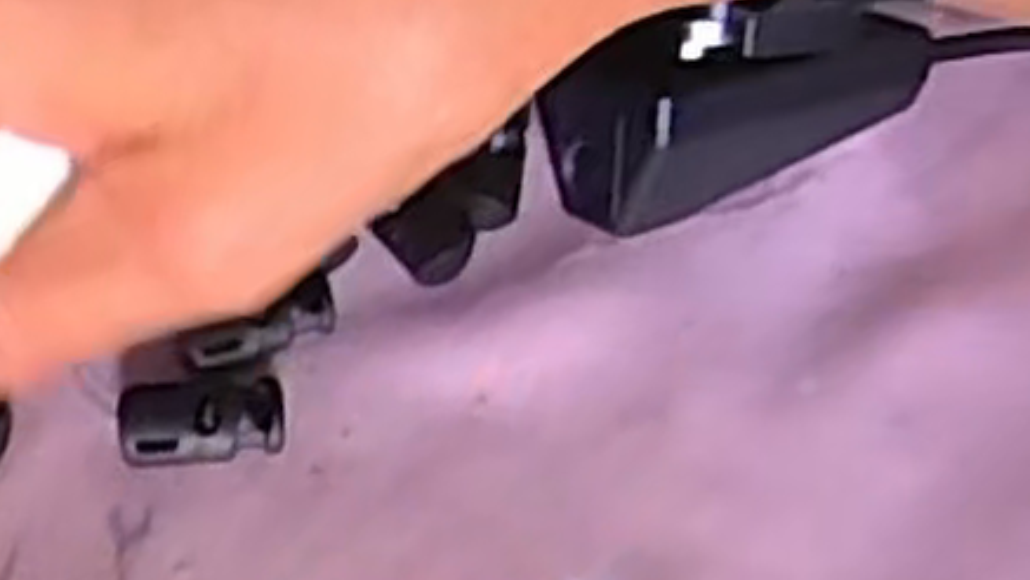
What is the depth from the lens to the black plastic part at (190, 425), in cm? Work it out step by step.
Edges: (116, 426), (284, 412)
Actual span parallel to the image plane ≈ 2.8 cm
Apparent span = √((284 - 116)² + (426 - 412)²) = 169 px
Focal length ≈ 1810 px
Distance from the camera = focal length × actual span / apparent span = 1810 × 2.8 / 169 = 30.0 cm
